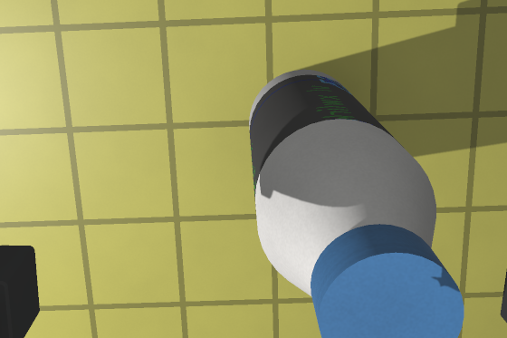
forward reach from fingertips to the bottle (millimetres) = 10
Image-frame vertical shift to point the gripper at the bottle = up
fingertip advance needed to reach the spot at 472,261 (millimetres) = 146
